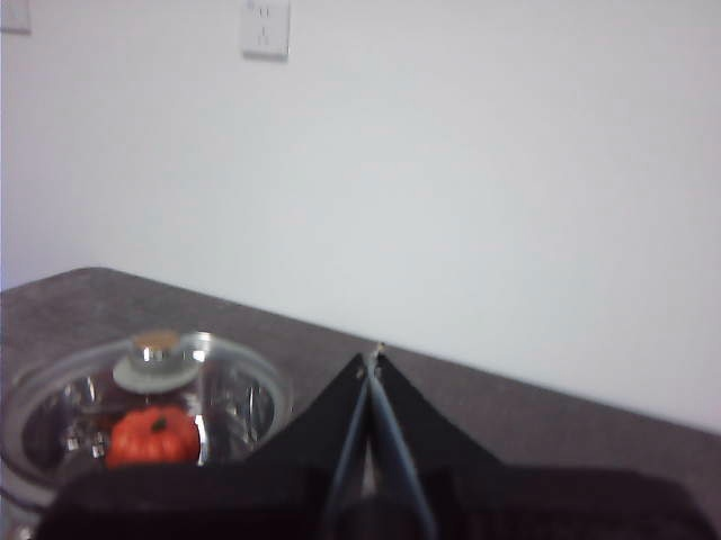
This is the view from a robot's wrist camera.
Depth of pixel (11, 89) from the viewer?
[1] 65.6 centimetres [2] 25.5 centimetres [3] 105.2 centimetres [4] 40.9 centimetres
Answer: 3
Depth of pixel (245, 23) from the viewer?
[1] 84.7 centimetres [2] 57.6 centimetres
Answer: 1
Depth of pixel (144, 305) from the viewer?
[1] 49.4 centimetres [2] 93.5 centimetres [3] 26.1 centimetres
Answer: 2
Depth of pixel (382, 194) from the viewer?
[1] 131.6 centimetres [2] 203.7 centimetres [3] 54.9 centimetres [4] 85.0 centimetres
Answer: 4
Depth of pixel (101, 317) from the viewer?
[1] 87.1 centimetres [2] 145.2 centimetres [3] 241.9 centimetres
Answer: 1
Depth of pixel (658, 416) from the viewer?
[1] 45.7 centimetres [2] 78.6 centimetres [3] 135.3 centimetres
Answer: 2
